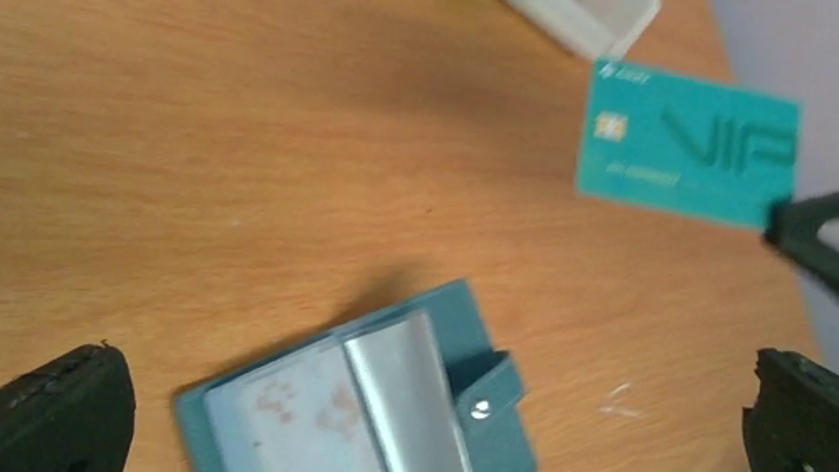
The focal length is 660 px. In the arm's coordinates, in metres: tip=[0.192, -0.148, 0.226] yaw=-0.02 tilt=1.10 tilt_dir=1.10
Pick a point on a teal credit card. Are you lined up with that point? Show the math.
Teal credit card: pixel (695, 148)
Going straight down, the gripper lands at: (57, 442)
Offset right in the picture ≈ 0.146 m
Offset up in the picture ≈ 0.100 m
Picture right, in the arm's axes = (cos(yaw), sin(yaw)) = (cos(-0.02), sin(-0.02)) = (1.000, -0.020)
Picture up, in the arm's axes = (-sin(yaw), cos(yaw)) = (0.020, 1.000)
Move = offset right × picture right + offset up × picture up = 0.146 × (1.000, -0.020) + 0.100 × (0.020, 1.000) = (0.148, 0.097) m
New position = tip + move = (0.192, -0.148) + (0.148, 0.097) = (0.340, -0.051) m
Length of the move = √(0.148² + 0.097²) = 0.177 m
Lined up (within 0.02 m)? 0.177 ≥ 0.02, so no
